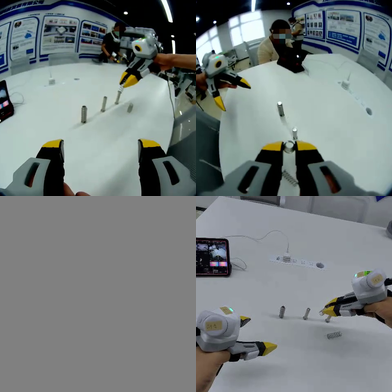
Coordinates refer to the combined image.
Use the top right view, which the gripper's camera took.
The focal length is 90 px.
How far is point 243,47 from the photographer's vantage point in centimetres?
307.5

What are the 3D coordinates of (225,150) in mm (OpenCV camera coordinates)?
(-219, 166, 169)

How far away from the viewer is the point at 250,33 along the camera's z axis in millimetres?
2759

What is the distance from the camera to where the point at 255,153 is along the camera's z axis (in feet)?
0.59

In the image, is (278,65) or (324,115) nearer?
(324,115)

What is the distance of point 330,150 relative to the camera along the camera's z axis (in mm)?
183

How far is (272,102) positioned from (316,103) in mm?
164

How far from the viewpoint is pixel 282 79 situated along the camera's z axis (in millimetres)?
427

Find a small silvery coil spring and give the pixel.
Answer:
(290, 178)

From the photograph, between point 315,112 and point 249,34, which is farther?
point 249,34

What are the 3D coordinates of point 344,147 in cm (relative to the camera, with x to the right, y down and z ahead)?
(14.5, 13.7, 18.4)

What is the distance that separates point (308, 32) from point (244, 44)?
2.92 meters

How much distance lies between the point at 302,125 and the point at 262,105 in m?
0.17

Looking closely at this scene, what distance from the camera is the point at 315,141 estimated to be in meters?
0.21

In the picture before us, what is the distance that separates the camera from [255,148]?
192mm

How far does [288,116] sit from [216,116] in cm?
174.0

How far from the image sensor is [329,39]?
77.94 inches

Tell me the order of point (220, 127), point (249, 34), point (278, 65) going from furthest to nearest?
1. point (249, 34)
2. point (278, 65)
3. point (220, 127)
